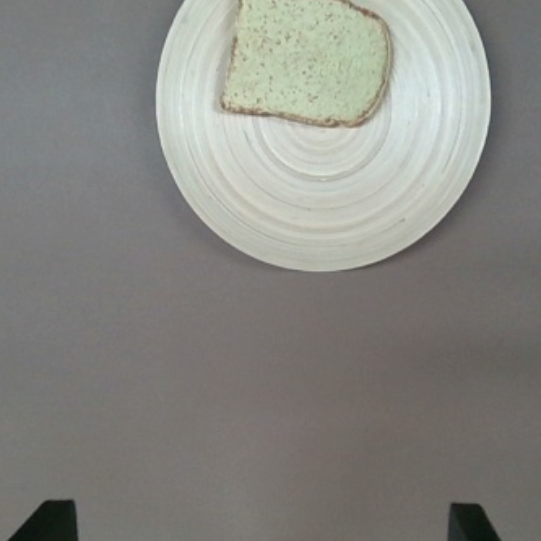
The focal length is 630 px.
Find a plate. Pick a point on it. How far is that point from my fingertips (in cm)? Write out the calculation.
Where the fingertips would meet: pixel (262, 540), depth: about 16.4 cm
Plate: pixel (302, 197), depth: about 60.7 cm
Forward = object depth - fingertip depth = 60.7 - 16.4 = 44.3 cm
Right of the fingertips: about 1.1 cm
Down from the fingertips: about -16.4 cm
Distance = sqrt(forward^2 + right^2 + down^2) = sqrt(44.3^2 + 1.1^2 + (-16.4)^2) = 47.3 cm
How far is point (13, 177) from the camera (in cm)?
63.6
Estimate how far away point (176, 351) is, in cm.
66.2
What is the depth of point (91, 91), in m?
0.615
